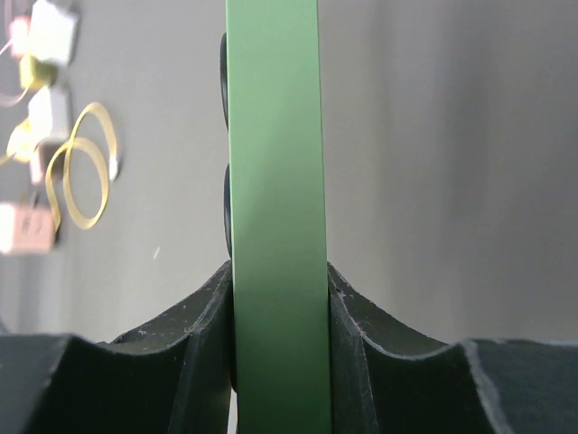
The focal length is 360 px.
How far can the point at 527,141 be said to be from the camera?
6.04 inches

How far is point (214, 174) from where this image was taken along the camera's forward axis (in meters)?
0.281

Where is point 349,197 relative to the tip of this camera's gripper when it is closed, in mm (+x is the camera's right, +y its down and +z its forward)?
(39, -33, 60)

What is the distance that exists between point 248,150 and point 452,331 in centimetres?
14.1

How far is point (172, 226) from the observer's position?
1.050 feet

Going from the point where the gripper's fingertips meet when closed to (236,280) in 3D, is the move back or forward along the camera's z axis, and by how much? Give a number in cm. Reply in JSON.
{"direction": "back", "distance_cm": 4.5}

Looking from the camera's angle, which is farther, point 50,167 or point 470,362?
point 50,167

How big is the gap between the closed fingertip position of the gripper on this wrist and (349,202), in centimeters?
7.8

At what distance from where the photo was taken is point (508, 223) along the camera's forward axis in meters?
0.159

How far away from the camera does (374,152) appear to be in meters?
0.198

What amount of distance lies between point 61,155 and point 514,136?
0.496 m

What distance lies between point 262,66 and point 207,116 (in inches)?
7.45

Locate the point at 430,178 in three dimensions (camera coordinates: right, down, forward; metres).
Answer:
(0.072, -0.021, 0.180)

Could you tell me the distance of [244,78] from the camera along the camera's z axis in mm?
105

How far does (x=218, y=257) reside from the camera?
11.14 inches

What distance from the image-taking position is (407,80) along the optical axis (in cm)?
18.4

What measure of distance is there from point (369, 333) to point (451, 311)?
117 millimetres

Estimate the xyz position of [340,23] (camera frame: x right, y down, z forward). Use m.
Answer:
(0.030, -0.115, 0.206)

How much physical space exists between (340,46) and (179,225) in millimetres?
197

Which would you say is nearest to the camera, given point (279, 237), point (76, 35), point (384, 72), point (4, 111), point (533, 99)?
point (279, 237)

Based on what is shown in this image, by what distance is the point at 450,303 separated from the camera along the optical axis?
177 millimetres

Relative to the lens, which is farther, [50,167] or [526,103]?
[50,167]

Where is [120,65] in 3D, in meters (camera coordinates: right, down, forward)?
(-0.173, -0.159, 0.360)

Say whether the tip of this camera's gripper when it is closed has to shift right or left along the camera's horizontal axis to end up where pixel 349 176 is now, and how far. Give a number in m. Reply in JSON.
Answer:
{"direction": "right", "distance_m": 0.039}

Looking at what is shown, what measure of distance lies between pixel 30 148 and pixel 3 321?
43.7cm

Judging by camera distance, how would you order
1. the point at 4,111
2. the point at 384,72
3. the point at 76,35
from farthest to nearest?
the point at 4,111 → the point at 76,35 → the point at 384,72
